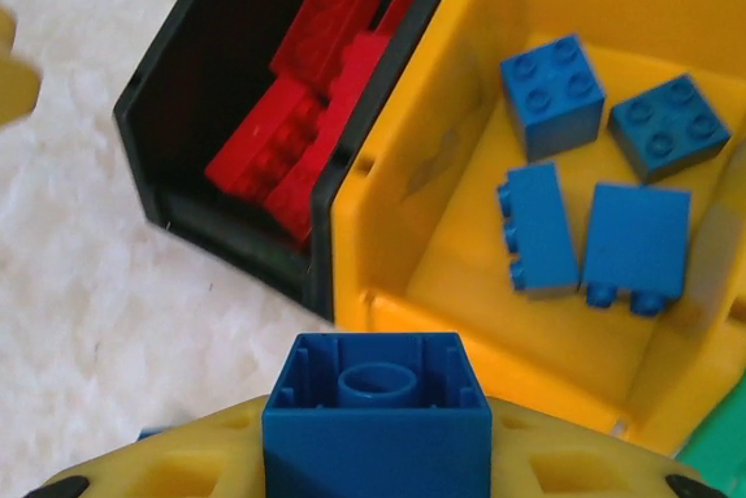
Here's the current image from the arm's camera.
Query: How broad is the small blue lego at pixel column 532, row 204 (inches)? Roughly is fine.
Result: 1
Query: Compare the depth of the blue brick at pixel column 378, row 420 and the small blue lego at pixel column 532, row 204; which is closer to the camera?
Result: blue brick
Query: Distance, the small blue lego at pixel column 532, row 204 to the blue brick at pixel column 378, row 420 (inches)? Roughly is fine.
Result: 6
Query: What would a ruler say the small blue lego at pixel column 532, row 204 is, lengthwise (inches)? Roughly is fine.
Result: 2
